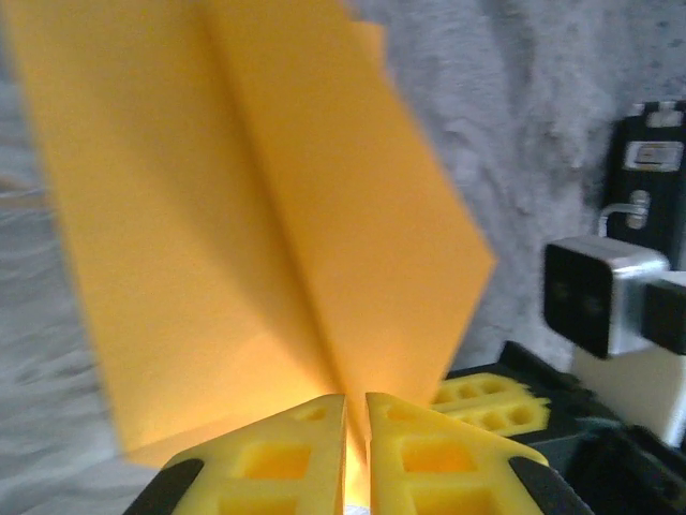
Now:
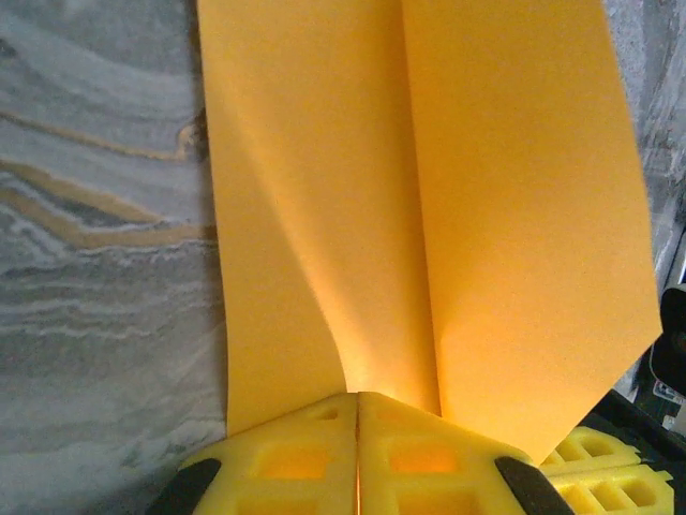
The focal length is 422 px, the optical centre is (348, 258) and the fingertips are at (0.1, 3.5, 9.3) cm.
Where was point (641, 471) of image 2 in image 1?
[525, 400]
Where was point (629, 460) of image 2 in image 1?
[518, 393]
